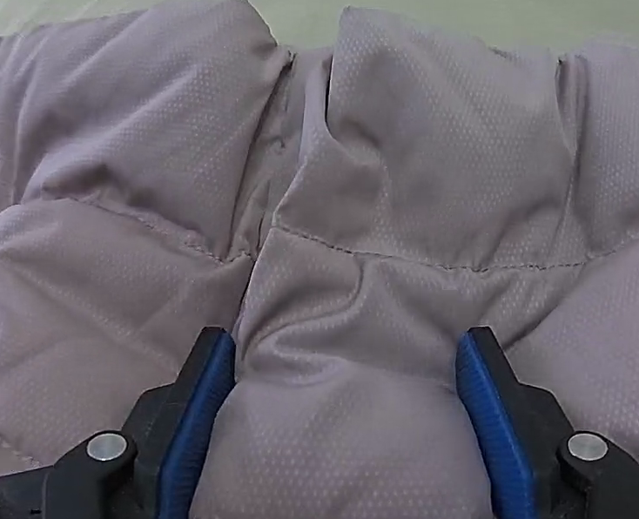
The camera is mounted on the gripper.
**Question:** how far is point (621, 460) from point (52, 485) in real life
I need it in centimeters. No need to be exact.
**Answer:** approx. 9 centimeters

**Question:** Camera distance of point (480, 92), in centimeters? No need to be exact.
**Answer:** approx. 14 centimeters

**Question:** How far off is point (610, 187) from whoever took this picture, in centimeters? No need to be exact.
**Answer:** approx. 14 centimeters

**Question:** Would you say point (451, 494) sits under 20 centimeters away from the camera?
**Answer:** yes

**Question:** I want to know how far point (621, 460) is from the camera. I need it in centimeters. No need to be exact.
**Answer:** approx. 7 centimeters

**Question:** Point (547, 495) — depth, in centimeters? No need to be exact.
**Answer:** approx. 7 centimeters

